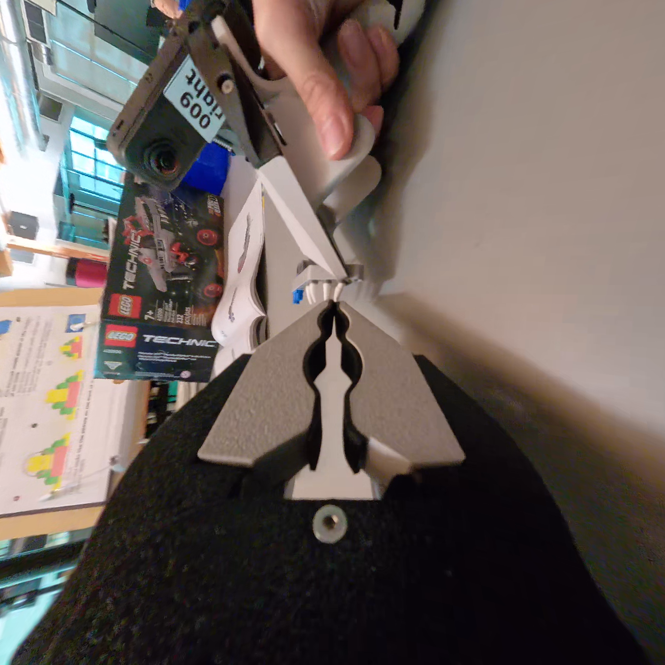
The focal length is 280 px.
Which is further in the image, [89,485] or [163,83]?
[89,485]

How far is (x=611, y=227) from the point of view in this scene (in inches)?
3.38

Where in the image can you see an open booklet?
(245,269)

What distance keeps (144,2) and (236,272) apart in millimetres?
5584

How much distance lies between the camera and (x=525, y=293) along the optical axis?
0.103 meters

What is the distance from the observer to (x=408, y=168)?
155 mm

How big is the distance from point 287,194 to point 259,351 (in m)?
0.082

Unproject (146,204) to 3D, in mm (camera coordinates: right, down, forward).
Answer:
(-272, -187, 409)

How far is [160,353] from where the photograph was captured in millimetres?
377

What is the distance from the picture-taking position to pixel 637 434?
0.077m

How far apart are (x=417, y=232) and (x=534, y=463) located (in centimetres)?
11.2

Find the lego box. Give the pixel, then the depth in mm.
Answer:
(162,287), 377 mm

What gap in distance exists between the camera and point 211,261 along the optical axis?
43.7 centimetres

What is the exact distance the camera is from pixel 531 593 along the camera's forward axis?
42 mm

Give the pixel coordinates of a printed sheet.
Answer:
(46, 396)

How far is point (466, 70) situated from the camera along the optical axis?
13.2 cm

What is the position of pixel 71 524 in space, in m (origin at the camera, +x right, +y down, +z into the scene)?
(-0.327, 0.240, 0.349)

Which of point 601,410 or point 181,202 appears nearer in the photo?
point 601,410

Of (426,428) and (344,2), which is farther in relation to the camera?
(344,2)

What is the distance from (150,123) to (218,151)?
1.285 ft
